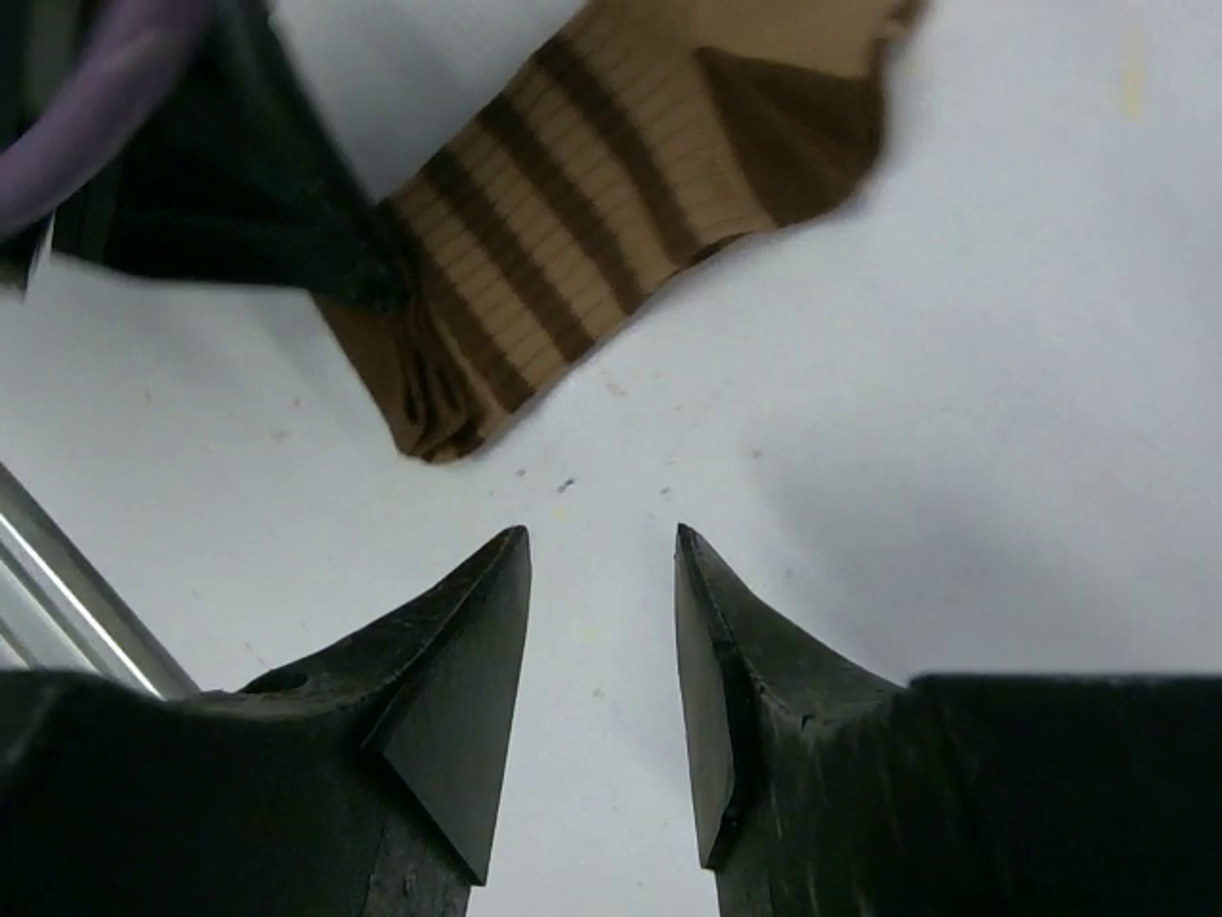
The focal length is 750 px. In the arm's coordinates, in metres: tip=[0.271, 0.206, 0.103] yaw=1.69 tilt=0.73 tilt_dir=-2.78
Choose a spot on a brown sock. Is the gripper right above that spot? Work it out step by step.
Brown sock: at (673, 128)
Spot straight below the gripper: (674, 463)
Gap right in the image ≈ 0.000 m
Gap up in the image ≈ 0.100 m
Image right, in the arm's axes = (cos(yaw), sin(yaw)) = (cos(1.69), sin(1.69)) = (-0.119, 0.993)
Image up, in the arm's axes = (-sin(yaw), cos(yaw)) = (-0.993, -0.119)
Move = gap right × image right + gap up × image up = 0.000 × (-0.119, 0.993) + 0.100 × (-0.993, -0.119) = (-0.099, -0.012) m
Target = tip + move = (0.271, 0.206) + (-0.099, -0.012) = (0.172, 0.194) m
Distance to move = √((-0.099)² + (-0.012)²) = 0.100 m
Lined up (within 0.02 m)? 0.100 ≥ 0.02, so no
